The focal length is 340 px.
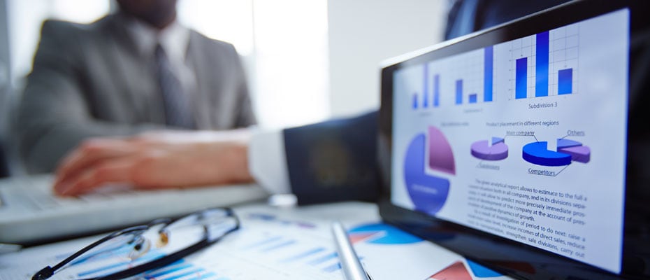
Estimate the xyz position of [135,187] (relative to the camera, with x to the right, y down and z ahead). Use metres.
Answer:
(-0.29, 0.07, 0.51)

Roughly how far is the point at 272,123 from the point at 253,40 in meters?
0.61

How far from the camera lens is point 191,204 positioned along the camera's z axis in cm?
45

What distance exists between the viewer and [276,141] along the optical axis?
18.9 inches

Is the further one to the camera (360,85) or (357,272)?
(360,85)

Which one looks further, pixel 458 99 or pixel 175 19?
pixel 175 19

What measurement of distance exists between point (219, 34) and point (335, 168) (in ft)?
6.84

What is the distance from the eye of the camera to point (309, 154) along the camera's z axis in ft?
1.51

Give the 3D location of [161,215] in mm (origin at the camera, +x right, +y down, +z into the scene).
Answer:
(-206, 94, 425)

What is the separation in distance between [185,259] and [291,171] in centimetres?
20

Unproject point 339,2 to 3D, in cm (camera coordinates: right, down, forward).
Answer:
(7, -65, 160)

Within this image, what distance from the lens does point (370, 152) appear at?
1.46 ft

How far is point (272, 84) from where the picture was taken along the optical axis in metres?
2.48

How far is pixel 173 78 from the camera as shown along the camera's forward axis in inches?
44.8

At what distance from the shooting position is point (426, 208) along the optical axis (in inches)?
12.0

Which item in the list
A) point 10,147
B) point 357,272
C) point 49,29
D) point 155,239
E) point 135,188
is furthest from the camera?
point 10,147

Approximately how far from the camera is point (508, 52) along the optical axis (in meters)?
0.23

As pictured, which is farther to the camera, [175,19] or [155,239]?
[175,19]

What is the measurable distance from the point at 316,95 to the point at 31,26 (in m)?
2.24

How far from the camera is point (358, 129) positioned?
45 centimetres

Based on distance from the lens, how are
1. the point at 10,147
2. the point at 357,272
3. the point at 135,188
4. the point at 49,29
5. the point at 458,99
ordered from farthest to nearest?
the point at 10,147
the point at 49,29
the point at 135,188
the point at 458,99
the point at 357,272

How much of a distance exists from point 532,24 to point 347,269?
20 centimetres

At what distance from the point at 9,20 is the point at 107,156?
107 inches
